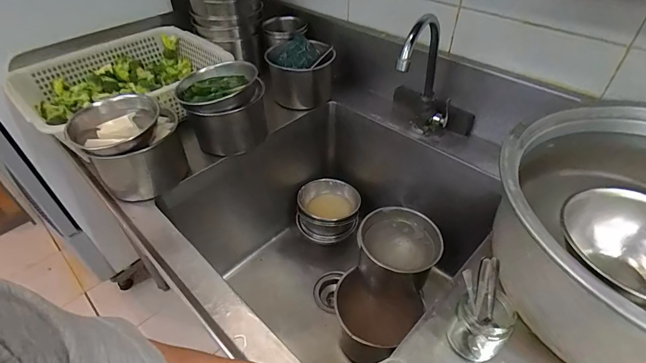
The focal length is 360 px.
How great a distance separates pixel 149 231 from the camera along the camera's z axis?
0.646m

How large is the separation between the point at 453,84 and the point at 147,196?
2.152 ft

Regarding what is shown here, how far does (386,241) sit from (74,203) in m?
0.875

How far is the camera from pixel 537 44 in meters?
0.691

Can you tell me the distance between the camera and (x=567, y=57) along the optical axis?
0.678 meters

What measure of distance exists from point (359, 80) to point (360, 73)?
23 mm

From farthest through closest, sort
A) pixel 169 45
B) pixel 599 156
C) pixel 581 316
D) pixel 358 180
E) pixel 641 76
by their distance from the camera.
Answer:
pixel 358 180, pixel 169 45, pixel 641 76, pixel 599 156, pixel 581 316

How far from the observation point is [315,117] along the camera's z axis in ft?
3.043

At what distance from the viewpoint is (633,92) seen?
78.3cm

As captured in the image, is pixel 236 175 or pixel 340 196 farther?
pixel 340 196

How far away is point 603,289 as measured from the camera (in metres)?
0.346

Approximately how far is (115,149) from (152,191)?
116mm

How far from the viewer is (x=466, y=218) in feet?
2.823

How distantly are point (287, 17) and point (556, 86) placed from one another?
673 millimetres

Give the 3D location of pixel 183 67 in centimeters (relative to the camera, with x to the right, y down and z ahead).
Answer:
(-36.1, -29.7, 93.3)

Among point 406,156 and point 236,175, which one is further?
point 406,156

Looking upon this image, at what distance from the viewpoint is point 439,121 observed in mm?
793

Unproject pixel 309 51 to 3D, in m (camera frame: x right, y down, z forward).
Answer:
(-0.035, -0.336, 0.926)

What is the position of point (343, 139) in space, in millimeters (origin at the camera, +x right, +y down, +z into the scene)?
(59, -123, 1049)

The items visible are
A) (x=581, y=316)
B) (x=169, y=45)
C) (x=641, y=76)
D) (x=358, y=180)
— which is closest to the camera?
(x=581, y=316)

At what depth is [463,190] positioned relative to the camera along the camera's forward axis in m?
0.859

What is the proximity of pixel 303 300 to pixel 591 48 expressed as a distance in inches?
31.66
